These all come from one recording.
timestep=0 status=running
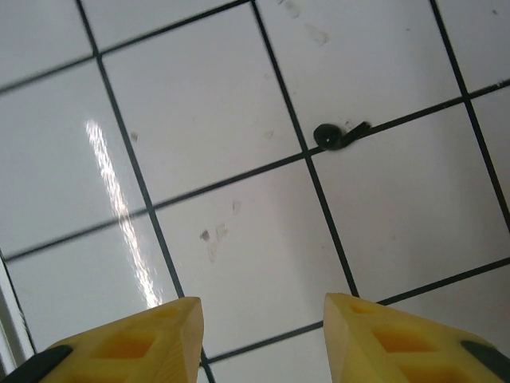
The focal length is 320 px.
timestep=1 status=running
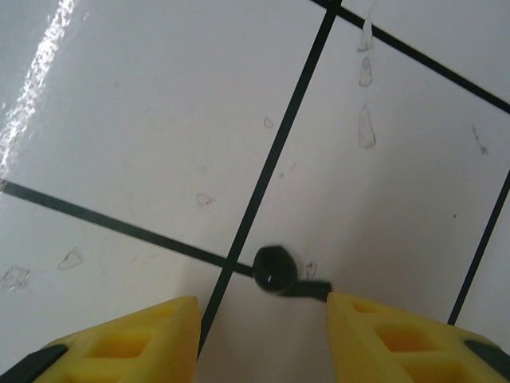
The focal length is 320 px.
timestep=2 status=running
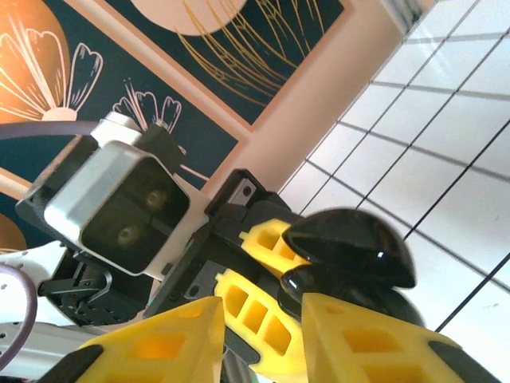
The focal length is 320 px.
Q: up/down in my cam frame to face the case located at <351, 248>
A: Up.
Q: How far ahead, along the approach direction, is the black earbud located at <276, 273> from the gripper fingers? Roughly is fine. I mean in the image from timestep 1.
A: About 2 cm.
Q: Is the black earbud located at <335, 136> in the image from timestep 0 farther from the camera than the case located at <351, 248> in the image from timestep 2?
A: Yep.
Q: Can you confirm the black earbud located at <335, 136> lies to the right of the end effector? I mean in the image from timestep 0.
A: Yep.
